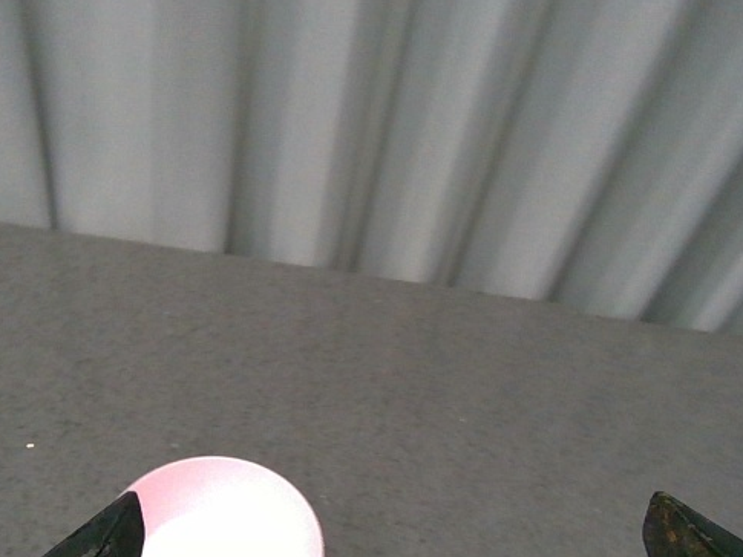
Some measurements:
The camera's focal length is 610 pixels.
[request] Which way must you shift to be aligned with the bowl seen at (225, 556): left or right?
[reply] left
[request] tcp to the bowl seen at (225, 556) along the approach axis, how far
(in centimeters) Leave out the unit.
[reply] 20
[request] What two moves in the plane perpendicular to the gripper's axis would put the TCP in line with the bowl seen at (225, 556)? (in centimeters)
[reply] 8 left; 22 down
